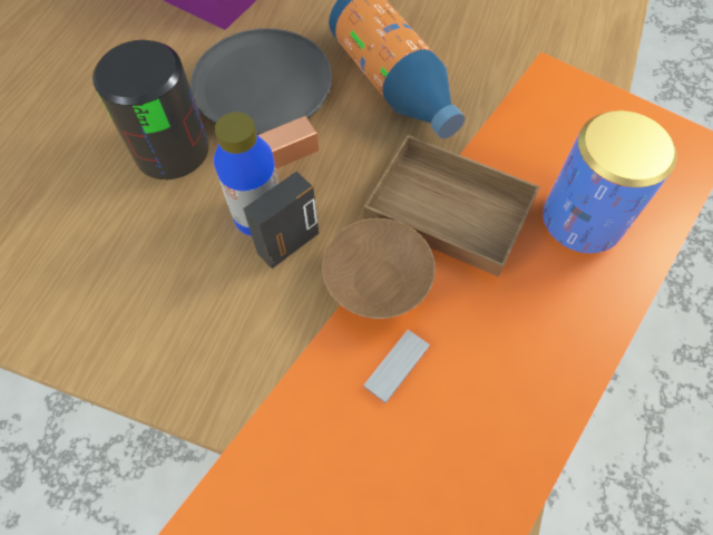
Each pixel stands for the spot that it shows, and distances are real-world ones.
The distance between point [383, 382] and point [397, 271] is 4 in.
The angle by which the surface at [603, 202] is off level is 90°.
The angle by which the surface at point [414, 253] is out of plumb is 44°.
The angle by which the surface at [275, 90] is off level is 0°.
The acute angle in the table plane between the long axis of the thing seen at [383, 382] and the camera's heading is 39°.
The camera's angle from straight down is 28°.
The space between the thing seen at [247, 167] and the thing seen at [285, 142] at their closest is 1 in.
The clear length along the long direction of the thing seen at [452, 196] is 5 in.
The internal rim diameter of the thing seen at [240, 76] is 6 in.
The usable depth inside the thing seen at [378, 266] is 1 in.
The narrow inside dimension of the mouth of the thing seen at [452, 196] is 3 in.
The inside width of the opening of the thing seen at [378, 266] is 4 in.
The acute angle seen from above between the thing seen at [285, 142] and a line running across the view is 28°.
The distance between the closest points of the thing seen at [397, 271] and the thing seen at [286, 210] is 1 in.
